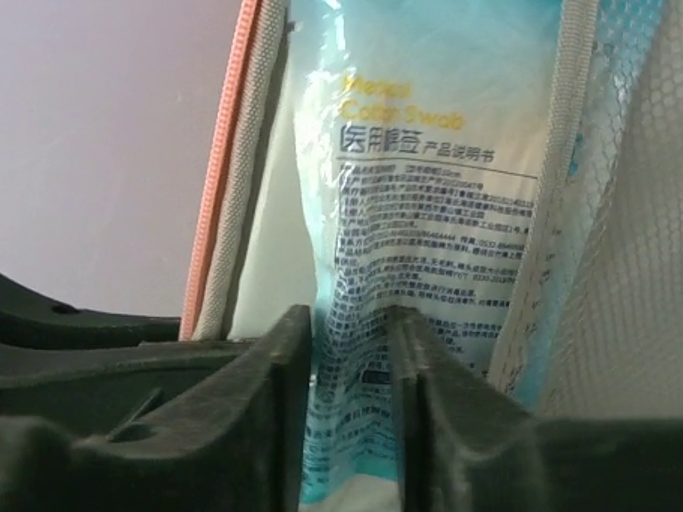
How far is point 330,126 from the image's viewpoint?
5.26 inches

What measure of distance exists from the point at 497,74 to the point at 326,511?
0.419 feet

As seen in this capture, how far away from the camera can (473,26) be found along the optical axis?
13.6 cm

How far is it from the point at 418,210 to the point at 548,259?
0.04m

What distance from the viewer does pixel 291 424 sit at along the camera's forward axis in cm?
11.2

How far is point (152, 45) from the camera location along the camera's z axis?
0.58m

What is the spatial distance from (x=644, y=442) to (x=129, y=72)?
0.61m

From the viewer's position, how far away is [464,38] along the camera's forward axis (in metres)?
0.14

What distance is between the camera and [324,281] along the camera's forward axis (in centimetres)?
14.2

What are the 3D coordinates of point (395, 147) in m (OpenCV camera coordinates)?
(0.013, -0.025, 0.137)

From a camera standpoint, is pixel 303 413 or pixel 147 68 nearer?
pixel 303 413

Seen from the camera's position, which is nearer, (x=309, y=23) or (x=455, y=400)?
(x=455, y=400)

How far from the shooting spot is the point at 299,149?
14.0 centimetres

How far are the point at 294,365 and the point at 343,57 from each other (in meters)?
0.07

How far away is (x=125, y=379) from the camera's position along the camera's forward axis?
0.16 meters

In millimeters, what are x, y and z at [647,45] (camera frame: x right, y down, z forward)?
(77, -53, 143)

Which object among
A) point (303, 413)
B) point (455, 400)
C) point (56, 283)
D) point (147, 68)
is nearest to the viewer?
point (455, 400)

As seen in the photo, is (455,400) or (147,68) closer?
(455,400)

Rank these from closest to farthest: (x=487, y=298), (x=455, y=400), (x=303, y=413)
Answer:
(x=455, y=400), (x=303, y=413), (x=487, y=298)

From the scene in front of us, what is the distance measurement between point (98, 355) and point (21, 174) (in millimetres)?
430

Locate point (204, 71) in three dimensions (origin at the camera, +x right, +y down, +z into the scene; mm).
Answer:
(-138, -188, 605)

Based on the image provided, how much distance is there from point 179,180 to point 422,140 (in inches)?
18.97

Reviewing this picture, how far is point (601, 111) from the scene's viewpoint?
0.476 ft
